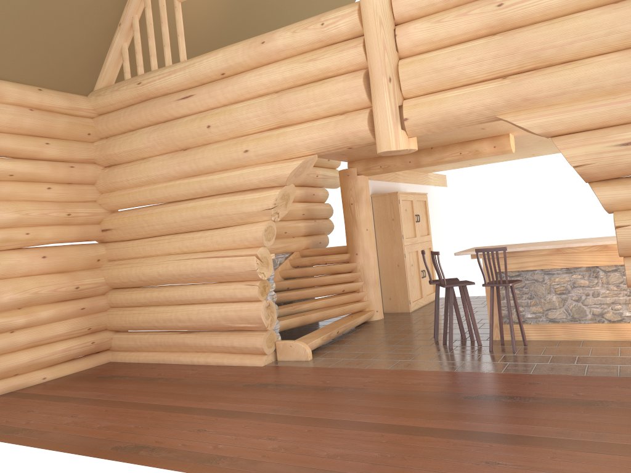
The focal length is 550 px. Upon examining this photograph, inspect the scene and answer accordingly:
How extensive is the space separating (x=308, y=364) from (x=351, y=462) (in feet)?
10.7

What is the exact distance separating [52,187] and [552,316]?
24.5 feet

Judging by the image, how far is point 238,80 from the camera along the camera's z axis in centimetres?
754

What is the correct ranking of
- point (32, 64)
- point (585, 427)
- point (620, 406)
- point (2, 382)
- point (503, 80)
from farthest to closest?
point (32, 64) → point (2, 382) → point (503, 80) → point (620, 406) → point (585, 427)

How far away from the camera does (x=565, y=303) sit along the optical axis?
283 inches

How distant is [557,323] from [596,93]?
10.4ft

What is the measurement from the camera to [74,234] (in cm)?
866

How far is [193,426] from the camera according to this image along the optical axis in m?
5.25

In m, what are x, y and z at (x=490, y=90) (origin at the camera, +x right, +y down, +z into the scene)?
(1.87, -1.56, 5.84)

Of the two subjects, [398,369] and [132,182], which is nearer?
[398,369]

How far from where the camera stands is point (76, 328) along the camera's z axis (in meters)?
8.51

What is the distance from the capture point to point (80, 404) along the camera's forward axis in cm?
651

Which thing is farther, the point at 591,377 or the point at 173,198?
the point at 173,198

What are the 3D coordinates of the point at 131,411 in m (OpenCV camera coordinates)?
(-2.01, 1.92, 5.97)

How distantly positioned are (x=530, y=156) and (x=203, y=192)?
27.5 ft

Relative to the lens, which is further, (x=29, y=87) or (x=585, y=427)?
(x=29, y=87)

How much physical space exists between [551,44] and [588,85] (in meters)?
0.57

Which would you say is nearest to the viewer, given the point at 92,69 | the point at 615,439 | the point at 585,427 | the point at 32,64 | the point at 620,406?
the point at 615,439

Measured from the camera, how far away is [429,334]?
843cm

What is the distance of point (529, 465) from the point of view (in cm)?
370

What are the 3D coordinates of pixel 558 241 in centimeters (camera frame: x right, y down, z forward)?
(344, 7, 774)

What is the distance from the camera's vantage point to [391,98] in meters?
6.34

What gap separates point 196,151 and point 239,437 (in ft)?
14.6
